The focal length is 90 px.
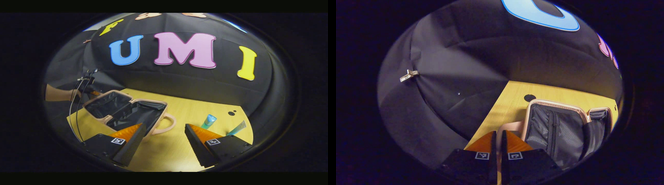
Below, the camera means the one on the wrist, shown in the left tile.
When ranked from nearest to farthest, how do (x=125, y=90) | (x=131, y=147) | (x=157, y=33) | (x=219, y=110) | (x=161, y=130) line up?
(x=131, y=147)
(x=161, y=130)
(x=157, y=33)
(x=219, y=110)
(x=125, y=90)

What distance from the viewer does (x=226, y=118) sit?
1.285 ft

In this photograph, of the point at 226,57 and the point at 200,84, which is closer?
the point at 226,57

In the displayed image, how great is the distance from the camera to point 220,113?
1.459 feet

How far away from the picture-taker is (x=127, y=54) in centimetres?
50.2

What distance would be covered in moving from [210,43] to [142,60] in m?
0.453

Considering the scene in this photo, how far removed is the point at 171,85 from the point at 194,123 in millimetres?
322

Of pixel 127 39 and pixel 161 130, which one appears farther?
pixel 127 39

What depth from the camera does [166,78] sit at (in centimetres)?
54.8

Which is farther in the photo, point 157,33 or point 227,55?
point 157,33

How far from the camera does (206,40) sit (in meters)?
0.336

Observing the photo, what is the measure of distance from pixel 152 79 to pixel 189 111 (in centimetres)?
35.6

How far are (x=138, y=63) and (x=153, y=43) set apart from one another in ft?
0.626

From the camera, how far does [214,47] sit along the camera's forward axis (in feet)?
1.123

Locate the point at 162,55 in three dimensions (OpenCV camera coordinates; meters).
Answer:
(-0.010, -0.257, 0.459)

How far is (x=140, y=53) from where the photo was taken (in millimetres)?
487

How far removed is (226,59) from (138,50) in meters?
0.568

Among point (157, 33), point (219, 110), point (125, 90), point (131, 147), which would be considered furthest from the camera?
point (125, 90)

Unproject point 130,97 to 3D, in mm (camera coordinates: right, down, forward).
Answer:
(-211, 35, 494)

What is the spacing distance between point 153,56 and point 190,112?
1.505 feet

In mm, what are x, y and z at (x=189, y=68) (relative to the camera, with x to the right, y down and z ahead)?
(152, -162, 462)

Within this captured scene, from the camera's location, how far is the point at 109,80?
0.662 meters

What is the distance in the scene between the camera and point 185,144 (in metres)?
0.274
